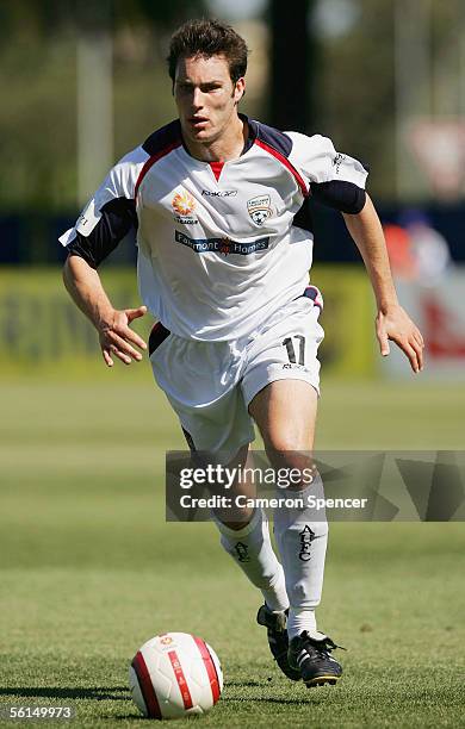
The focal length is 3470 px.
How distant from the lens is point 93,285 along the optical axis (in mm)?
13180

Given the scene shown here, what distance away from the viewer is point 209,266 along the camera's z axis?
1360 centimetres

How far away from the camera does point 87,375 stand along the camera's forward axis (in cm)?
5003

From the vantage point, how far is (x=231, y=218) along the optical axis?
13.5 meters

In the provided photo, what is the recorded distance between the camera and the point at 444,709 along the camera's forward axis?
12.1m

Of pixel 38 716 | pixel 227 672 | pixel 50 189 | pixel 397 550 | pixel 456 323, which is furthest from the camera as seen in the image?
pixel 50 189

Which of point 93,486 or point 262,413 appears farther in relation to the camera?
point 93,486

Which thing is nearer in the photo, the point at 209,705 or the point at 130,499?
the point at 209,705

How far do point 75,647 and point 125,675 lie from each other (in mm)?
1493

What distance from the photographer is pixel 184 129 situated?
13.5 m

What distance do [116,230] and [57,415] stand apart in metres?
27.4

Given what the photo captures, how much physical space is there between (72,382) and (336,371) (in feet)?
12.6

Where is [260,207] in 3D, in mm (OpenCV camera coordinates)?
(109, -611, 13516)

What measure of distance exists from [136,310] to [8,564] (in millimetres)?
8497

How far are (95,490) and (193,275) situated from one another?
580 inches

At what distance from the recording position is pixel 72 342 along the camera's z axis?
49844 millimetres

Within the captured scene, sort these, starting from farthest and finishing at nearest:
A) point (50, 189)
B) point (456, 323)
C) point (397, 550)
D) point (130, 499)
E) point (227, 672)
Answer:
point (50, 189)
point (456, 323)
point (130, 499)
point (397, 550)
point (227, 672)

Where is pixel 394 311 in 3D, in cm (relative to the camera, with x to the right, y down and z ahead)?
(63, -21, 1346)

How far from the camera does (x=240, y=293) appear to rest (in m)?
13.7

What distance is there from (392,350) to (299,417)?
34.8 meters

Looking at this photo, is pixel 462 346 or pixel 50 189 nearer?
pixel 462 346

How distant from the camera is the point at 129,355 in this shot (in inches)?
499

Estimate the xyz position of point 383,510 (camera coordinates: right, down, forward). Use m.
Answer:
(0.64, 0.62, 14.75)
